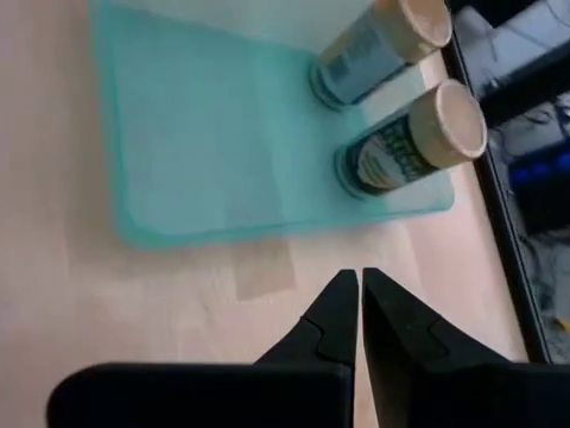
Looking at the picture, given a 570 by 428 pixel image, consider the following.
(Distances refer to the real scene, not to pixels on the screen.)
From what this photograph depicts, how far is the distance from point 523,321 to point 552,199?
203.8 centimetres

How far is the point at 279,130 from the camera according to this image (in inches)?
12.53

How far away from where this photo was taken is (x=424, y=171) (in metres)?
0.280

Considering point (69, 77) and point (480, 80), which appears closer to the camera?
point (69, 77)

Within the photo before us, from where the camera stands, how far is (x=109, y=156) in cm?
24.4

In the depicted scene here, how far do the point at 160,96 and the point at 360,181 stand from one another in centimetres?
16.4

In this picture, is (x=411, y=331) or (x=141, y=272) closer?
(x=411, y=331)

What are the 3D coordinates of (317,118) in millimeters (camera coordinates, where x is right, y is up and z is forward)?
(30, 86, 345)

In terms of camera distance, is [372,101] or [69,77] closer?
[69,77]

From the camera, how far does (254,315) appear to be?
266mm

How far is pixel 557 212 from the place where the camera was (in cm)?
202.1

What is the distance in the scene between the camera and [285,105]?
32.8cm

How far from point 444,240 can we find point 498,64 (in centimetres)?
274.2

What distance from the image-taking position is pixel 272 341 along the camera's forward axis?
268 mm

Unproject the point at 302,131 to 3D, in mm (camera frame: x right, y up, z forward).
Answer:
(15, 71, 331)

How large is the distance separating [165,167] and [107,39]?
0.091 metres

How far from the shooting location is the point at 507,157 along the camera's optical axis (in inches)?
89.79
